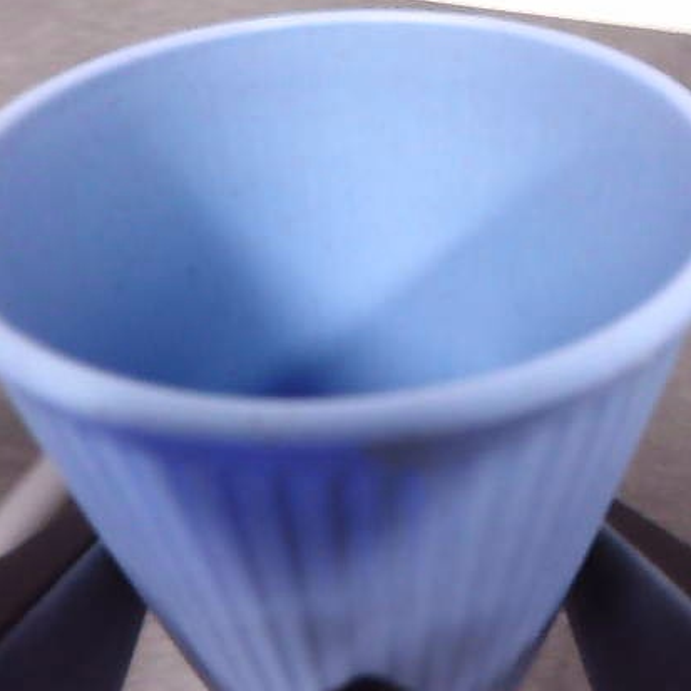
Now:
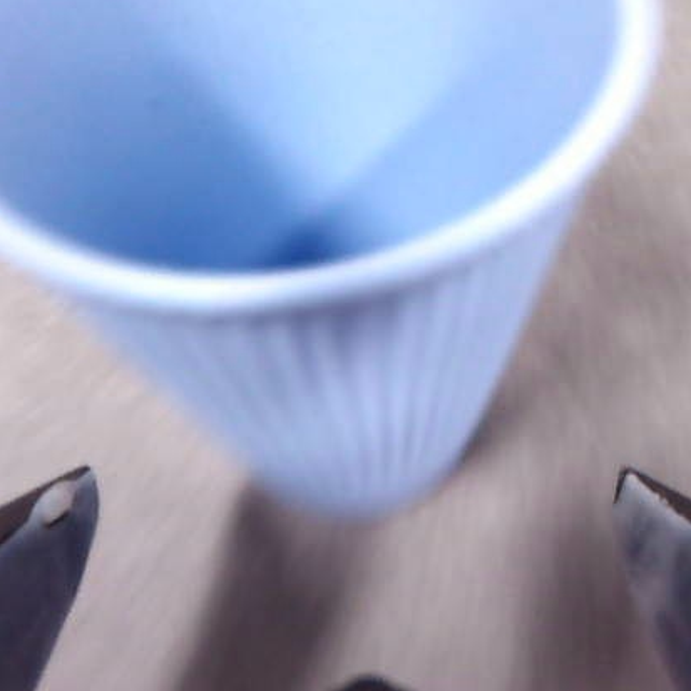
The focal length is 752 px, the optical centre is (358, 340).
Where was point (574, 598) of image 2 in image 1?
out of view
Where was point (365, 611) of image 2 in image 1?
out of view
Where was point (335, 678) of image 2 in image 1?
out of view
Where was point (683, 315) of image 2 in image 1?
out of view
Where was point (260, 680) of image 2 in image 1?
on the gripper
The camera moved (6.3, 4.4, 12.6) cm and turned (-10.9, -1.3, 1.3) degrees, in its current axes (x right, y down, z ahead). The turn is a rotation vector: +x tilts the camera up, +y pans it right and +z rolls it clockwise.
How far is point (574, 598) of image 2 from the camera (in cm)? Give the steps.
In image 1: out of view, so can't triangulate
Depth ≈ 15.3 cm
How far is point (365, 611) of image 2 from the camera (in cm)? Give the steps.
In image 1: out of view, so can't triangulate
Depth ≈ 15.5 cm
